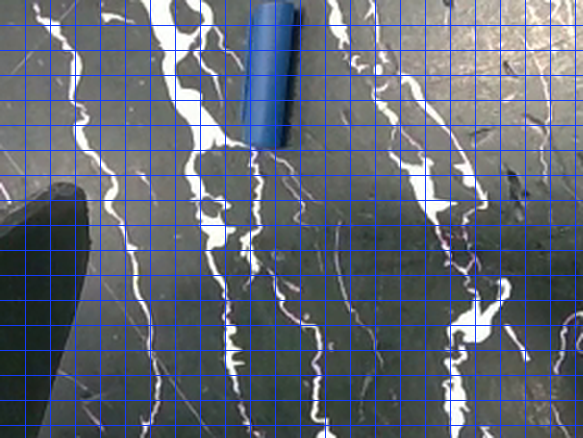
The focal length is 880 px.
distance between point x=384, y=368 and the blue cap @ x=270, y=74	89 millimetres.
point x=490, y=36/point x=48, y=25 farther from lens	Point x=48, y=25.
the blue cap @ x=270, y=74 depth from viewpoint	245 millimetres.
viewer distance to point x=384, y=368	253 millimetres.
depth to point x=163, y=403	280 millimetres.
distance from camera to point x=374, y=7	242 millimetres.
